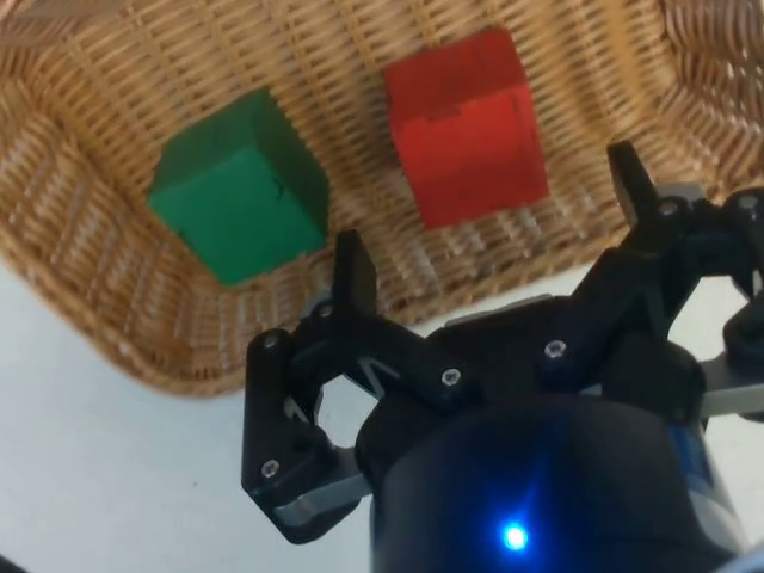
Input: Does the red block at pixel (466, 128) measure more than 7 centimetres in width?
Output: no
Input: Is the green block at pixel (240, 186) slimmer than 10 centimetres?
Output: yes
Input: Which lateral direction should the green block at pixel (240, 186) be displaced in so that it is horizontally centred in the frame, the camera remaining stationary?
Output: right
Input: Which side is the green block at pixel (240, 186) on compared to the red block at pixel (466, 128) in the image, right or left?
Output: left
